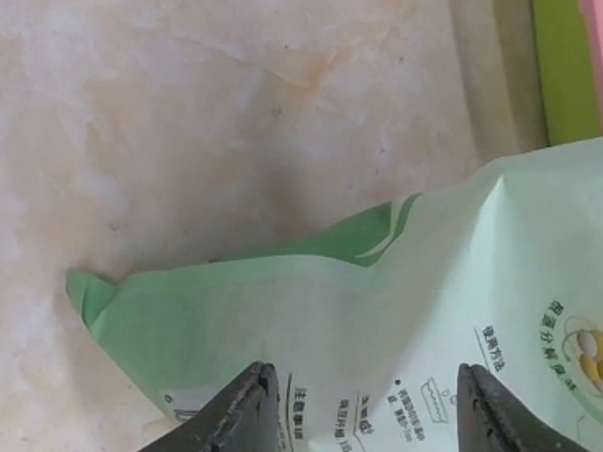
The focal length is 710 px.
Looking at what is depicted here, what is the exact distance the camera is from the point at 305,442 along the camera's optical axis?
23.7 cm

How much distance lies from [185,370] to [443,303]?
0.362ft

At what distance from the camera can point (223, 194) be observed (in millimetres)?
354

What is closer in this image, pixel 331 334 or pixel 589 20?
pixel 331 334

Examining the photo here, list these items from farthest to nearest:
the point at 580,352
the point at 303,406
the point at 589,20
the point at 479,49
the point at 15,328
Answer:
the point at 479,49 → the point at 589,20 → the point at 15,328 → the point at 303,406 → the point at 580,352

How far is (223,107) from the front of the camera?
35.7 centimetres

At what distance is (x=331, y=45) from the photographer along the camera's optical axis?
15.26 inches

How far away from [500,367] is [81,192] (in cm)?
19.8

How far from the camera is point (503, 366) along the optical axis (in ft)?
0.760

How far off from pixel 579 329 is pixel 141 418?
0.676 feet

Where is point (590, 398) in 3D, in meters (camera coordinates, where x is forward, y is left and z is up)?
(0.219, -0.094, -0.056)

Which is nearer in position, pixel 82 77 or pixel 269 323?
pixel 269 323

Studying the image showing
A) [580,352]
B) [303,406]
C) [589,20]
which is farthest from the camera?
[589,20]

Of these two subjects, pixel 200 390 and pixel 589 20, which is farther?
pixel 589 20

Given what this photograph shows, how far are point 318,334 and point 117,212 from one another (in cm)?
12.7

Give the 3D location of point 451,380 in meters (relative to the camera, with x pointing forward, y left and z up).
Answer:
(0.230, -0.050, -0.052)

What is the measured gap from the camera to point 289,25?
0.376 meters

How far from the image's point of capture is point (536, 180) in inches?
8.30

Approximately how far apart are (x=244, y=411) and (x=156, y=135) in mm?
245

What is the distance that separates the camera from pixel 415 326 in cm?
22.7

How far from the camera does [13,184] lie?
12.26 inches

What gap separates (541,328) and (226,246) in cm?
17.5

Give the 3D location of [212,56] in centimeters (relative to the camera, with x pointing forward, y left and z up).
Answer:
(35.6, 4.2, 8.1)
